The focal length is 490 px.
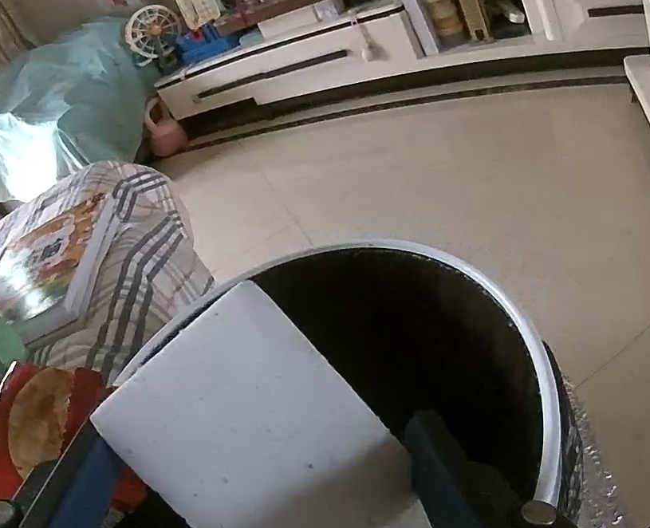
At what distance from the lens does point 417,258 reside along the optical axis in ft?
0.666

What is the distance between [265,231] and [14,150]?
1.342 meters

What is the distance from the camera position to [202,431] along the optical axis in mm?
100

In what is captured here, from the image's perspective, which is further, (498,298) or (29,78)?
(29,78)

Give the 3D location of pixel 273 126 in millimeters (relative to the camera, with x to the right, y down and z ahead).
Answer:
(-186, -526, 1819)

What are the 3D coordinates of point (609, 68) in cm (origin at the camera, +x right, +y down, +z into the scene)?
(85.9, -57.8, 119.7)

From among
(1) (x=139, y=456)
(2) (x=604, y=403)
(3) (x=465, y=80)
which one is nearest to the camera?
(1) (x=139, y=456)

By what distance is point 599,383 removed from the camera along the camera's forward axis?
627 mm

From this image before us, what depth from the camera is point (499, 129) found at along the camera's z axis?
1229 mm

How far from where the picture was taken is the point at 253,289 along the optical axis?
0.358 feet

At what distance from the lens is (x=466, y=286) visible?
0.186m

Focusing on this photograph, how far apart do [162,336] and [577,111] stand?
127.0cm

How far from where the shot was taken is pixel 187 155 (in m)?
1.975

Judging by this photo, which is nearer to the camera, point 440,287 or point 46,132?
point 440,287

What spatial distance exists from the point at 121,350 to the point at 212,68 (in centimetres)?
170.3

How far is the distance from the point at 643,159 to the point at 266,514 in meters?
1.138

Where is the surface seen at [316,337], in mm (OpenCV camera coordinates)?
(-4, 38, 254)

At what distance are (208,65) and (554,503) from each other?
6.277 feet

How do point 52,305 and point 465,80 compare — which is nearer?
point 52,305

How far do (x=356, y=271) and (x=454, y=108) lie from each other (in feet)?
4.332

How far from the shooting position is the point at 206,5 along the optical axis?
1742 mm

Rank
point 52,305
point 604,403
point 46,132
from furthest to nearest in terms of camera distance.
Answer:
point 46,132 > point 604,403 > point 52,305

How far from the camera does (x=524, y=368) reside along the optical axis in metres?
0.155
